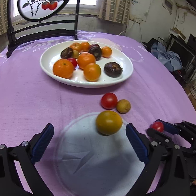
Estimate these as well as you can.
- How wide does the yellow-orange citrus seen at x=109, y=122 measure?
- 0.038 metres
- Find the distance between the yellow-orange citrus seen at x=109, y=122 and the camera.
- 0.123 metres
